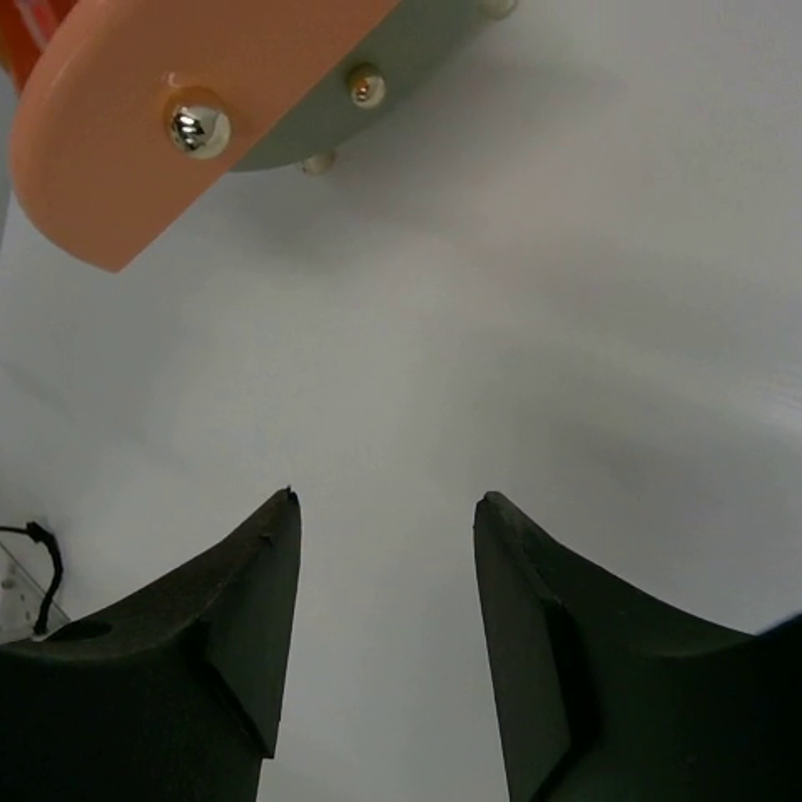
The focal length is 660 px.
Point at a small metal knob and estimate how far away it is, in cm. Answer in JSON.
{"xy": [199, 129], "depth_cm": 22.0}
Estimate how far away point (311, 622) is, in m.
0.46
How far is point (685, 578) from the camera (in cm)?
32.3
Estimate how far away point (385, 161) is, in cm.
42.9
